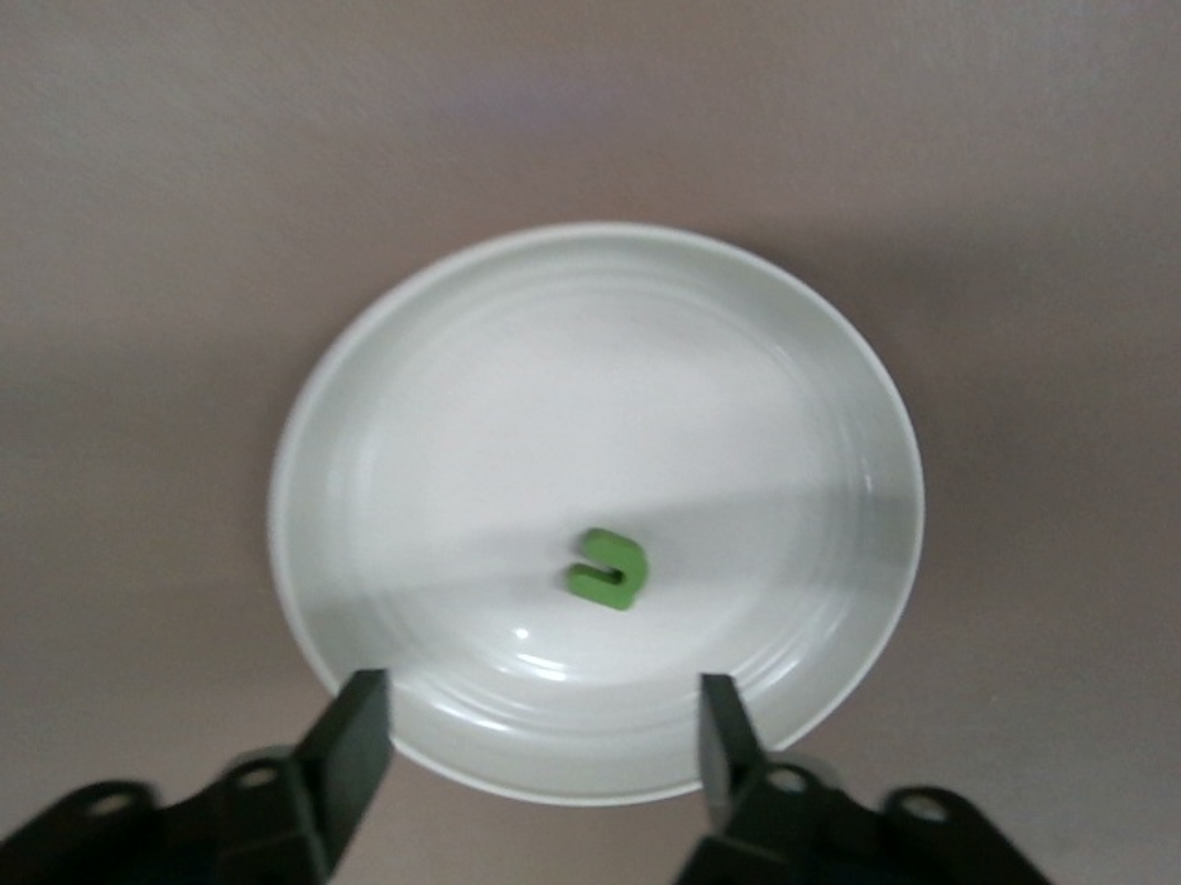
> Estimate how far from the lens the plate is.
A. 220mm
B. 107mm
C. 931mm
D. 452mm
A. 220mm
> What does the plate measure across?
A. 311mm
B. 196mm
B. 196mm
